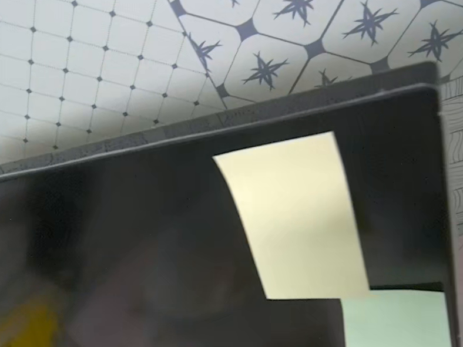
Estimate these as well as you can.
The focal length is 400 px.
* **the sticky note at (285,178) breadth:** 51 mm
